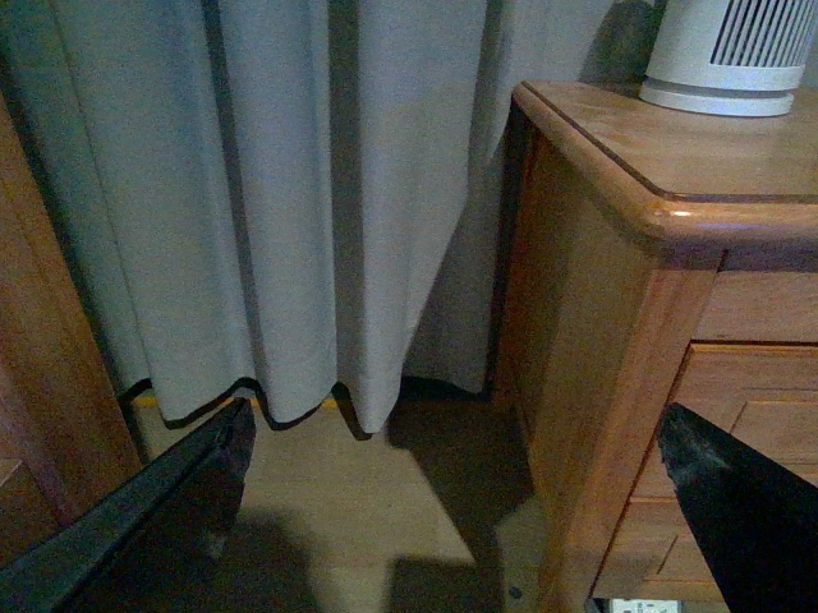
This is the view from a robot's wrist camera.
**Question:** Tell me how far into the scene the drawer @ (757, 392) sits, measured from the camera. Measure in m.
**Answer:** 0.333 m

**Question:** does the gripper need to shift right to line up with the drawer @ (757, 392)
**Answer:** yes

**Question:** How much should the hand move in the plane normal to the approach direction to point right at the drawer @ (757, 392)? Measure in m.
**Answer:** right by 0.221 m and down by 0.142 m

